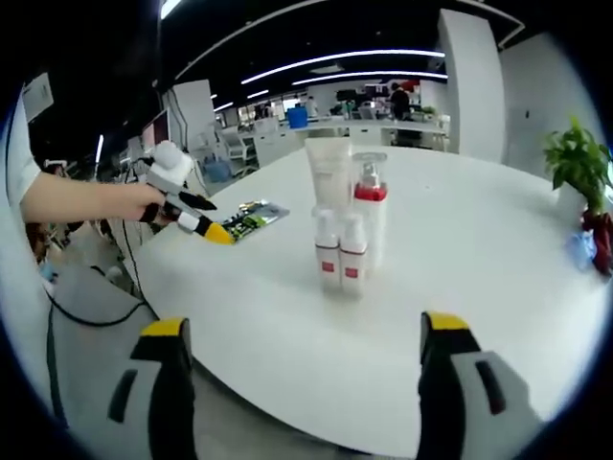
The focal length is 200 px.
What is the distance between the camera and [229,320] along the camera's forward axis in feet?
0.794

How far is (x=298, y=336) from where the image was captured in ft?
0.696

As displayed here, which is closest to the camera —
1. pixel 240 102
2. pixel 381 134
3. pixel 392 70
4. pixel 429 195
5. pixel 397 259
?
pixel 397 259

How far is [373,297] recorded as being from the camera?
0.243m

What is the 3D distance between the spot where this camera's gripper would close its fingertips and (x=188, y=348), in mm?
88

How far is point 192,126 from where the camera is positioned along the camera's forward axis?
136.92 inches

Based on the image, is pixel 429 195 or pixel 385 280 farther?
pixel 429 195

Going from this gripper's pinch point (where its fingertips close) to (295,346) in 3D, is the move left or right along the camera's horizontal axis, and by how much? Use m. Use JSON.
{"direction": "left", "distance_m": 0.022}

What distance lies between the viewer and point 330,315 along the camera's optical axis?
232 mm

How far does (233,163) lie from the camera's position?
135.68 inches

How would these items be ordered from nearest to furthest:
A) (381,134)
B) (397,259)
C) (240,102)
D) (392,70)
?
1. (397,259)
2. (381,134)
3. (392,70)
4. (240,102)

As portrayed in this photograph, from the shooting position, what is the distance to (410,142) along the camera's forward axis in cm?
257.5

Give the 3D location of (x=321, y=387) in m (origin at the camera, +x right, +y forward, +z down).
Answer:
(0.017, 0.155, 0.160)

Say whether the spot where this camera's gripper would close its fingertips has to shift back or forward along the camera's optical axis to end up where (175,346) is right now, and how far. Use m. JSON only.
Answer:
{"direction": "back", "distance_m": 0.062}

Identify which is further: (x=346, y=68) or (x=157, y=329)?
(x=346, y=68)

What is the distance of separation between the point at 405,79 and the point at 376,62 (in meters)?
0.866

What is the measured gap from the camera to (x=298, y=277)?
11.68 inches

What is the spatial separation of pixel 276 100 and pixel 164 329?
603.5 cm

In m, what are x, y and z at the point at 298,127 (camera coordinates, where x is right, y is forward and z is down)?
(-0.092, 2.713, -1.488)

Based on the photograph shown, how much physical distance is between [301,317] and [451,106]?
9.908 ft

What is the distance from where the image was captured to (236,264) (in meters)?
0.343

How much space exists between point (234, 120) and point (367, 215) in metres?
5.914

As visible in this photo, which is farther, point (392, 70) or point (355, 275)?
point (392, 70)

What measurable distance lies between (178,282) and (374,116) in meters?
3.668

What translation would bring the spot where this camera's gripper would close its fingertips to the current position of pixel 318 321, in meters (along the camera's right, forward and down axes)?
(0.006, 0.100, 0.059)

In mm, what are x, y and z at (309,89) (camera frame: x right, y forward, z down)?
(148, 4695, -3922)

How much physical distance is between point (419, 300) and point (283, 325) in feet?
0.586
